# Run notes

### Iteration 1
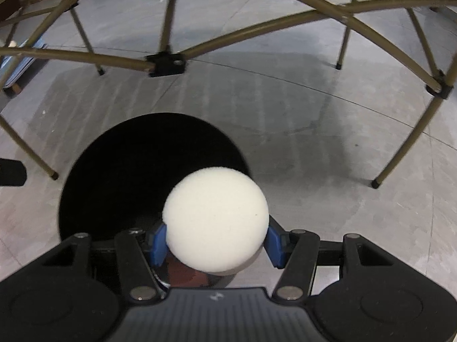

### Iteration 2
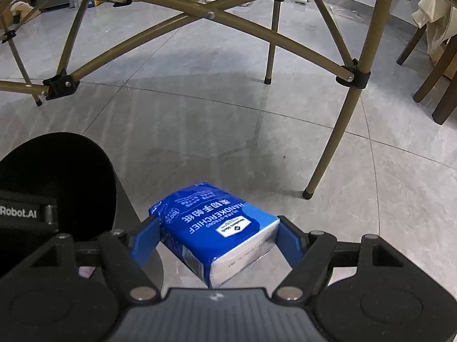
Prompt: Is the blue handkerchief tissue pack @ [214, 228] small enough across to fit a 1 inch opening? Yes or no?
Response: no

